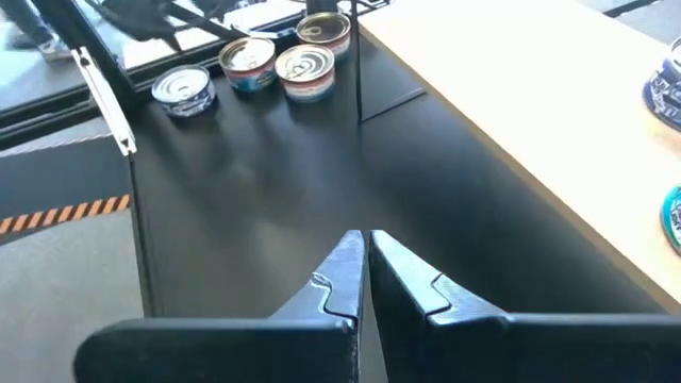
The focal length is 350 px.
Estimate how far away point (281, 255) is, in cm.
38.4
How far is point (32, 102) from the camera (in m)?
0.538
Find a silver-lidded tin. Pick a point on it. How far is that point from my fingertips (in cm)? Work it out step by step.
Where the fingertips would meet: at (373, 251), depth ≈ 10.9 cm
Silver-lidded tin: at (305, 62), depth ≈ 52.0 cm
Ahead = object depth - fingertip depth = 52.0 - 10.9 = 41.1 cm
Right of the fingertips ≈ -6.1 cm
Down from the fingertips ≈ -21.3 cm
Total distance = √(ahead² + right² + down²) = √(41.1² + (-6.1)² + (-21.3)²) = 46.7 cm
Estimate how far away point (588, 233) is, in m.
0.214
